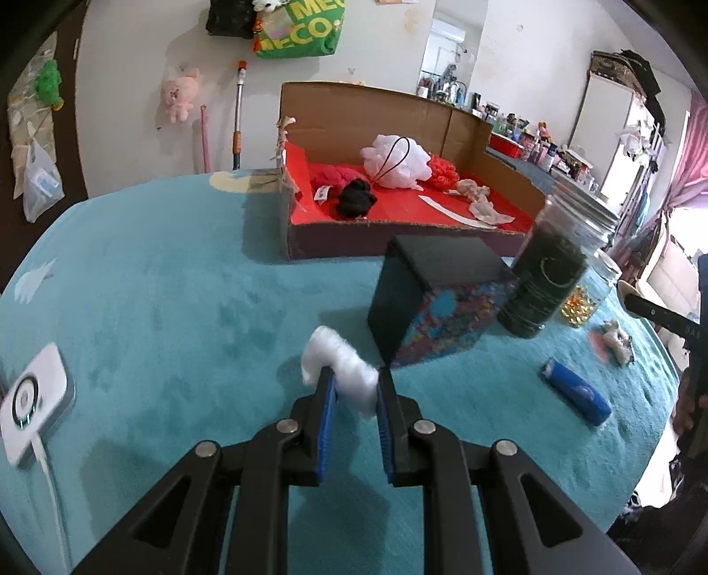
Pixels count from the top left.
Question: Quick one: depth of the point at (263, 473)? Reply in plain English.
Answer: I'd estimate 5.7 cm.

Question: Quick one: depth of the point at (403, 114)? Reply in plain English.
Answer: I'd estimate 35.5 cm.

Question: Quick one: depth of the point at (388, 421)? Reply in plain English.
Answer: I'd estimate 8.3 cm.

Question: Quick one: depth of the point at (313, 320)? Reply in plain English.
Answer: I'd estimate 17.5 cm.

